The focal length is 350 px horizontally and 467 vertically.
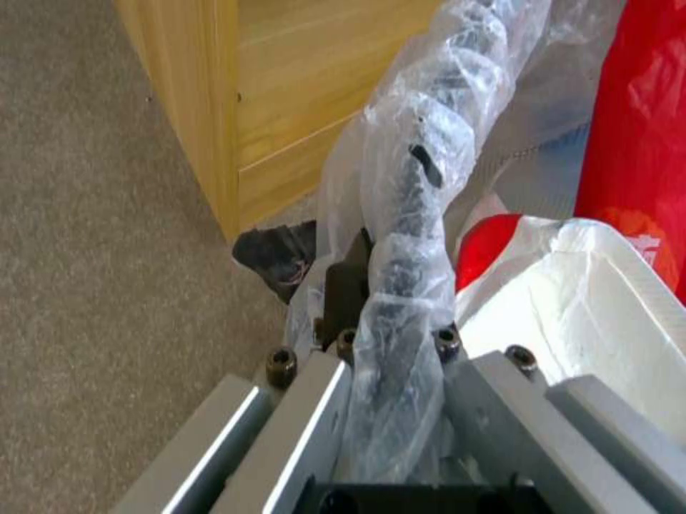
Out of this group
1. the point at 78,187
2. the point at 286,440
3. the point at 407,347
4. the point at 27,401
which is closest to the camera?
the point at 286,440

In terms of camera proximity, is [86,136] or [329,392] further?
[86,136]

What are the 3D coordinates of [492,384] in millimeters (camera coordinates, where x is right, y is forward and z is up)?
(35, 80, -22)

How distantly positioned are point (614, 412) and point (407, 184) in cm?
6.7

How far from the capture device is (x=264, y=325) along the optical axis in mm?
405

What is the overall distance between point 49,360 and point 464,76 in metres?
0.402

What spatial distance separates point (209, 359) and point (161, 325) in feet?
0.188

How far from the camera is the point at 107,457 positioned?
0.315 metres

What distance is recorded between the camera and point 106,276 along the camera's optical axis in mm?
374

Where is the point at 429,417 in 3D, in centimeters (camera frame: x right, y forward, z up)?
(2.4, 9.3, -3.2)

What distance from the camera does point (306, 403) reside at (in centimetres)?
7.8

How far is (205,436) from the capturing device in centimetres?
7.0

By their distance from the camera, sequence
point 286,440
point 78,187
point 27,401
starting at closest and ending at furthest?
1. point 286,440
2. point 27,401
3. point 78,187

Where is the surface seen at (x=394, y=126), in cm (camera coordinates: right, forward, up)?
(1.8, 12.0, 3.3)

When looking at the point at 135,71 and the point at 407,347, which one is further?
the point at 135,71

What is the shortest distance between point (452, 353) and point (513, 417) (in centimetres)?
2.6

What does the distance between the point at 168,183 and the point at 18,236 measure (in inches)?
6.03

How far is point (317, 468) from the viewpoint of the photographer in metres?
0.078

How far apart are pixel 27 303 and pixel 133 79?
26.2cm

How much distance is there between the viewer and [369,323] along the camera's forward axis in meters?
0.100

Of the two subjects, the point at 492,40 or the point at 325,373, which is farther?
the point at 492,40

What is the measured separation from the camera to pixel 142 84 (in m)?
0.486

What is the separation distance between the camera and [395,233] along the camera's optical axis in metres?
0.108
